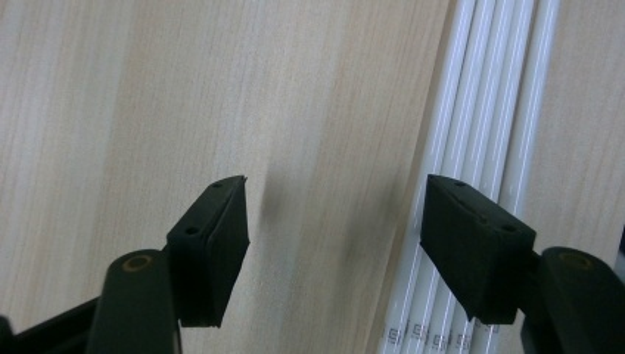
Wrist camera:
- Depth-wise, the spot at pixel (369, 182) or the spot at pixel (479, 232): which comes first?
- The spot at pixel (479, 232).
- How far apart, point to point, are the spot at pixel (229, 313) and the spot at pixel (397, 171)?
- 8.5 cm.
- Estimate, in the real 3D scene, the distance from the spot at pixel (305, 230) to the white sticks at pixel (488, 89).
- 8.4 cm.
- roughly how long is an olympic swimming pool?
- 50 metres
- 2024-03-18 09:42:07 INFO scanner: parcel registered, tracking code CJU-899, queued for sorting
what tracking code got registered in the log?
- CJU-899
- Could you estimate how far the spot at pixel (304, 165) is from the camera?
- 12.2 cm.
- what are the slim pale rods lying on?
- a light wooden surface
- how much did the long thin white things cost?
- can't tell from the photo
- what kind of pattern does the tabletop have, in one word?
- woodgrain
